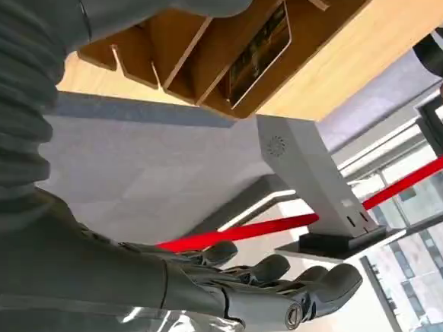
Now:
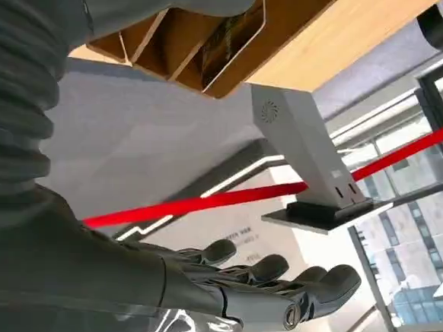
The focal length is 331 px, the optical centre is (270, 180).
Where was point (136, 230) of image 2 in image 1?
hidden
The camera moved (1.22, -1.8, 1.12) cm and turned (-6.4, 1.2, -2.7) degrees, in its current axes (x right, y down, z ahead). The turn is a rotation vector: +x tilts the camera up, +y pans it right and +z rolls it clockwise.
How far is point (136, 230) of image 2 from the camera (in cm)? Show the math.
Same point in image 1: hidden, so can't triangulate
Depth by eye ≈ 439.1 cm
